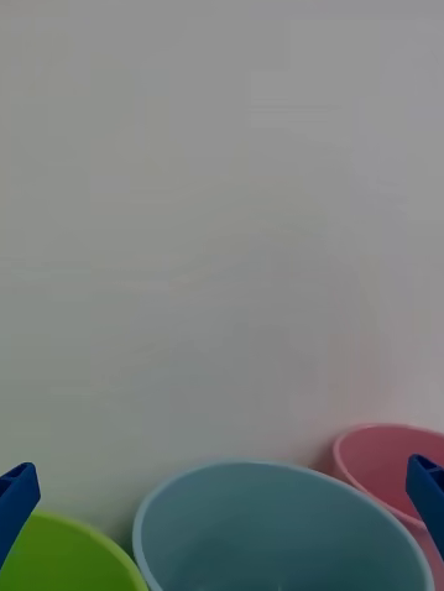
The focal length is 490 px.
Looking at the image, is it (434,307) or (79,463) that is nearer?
(79,463)

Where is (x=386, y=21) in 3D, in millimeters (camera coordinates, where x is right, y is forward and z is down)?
(117, 359, -194)

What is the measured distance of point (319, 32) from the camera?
330 mm

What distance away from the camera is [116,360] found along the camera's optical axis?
294 mm

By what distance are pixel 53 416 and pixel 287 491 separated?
17.3 cm

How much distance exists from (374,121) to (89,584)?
355 mm

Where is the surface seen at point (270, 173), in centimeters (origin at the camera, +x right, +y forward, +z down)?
(3.2, 32.8, -8.0)

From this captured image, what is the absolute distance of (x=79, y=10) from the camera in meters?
0.25

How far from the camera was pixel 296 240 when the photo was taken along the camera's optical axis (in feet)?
1.15

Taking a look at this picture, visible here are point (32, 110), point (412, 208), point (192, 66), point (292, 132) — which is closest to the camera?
point (32, 110)

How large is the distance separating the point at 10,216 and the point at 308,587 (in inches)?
12.34

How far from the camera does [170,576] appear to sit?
12.31 inches

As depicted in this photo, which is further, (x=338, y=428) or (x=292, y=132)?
(x=338, y=428)

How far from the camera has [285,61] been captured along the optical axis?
318 mm

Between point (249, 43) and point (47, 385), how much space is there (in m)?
0.23

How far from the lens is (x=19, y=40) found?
0.781 ft

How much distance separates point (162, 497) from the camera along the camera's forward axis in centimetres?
29.7

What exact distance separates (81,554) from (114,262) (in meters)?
0.16

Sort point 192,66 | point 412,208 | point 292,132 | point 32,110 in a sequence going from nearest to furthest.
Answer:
point 32,110 → point 192,66 → point 292,132 → point 412,208

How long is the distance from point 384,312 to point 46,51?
311mm

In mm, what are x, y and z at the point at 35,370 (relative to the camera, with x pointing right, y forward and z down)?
(-104, 269, 42)

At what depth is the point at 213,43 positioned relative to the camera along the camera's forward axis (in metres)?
0.29

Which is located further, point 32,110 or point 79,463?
point 79,463
